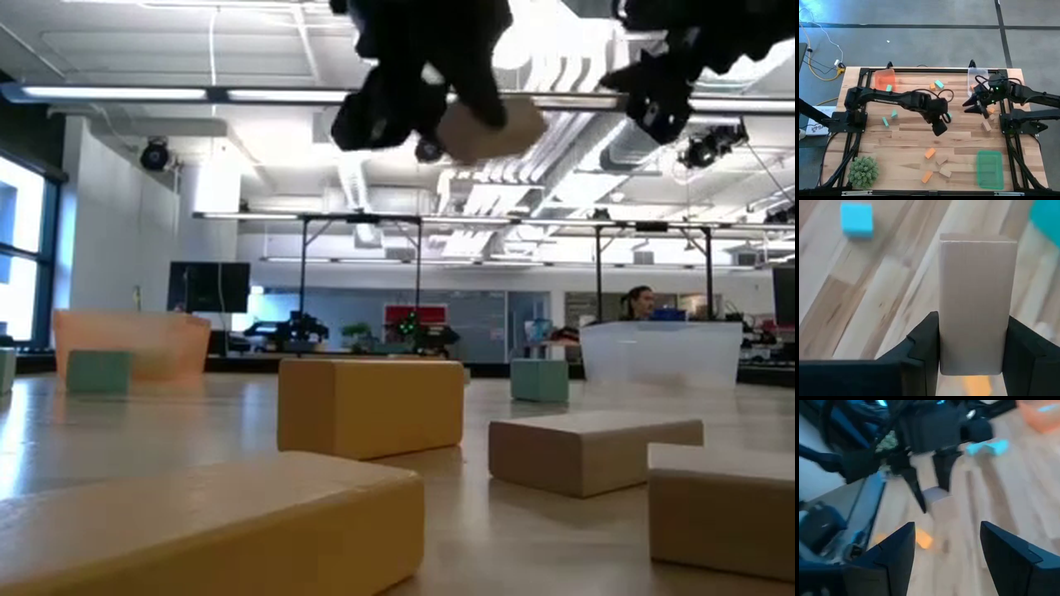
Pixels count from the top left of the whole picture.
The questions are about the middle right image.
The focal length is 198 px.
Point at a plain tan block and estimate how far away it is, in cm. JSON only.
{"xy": [977, 299], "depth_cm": 7.9}
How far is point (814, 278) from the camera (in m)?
0.217
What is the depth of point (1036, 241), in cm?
34.0
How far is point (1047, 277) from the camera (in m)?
0.348
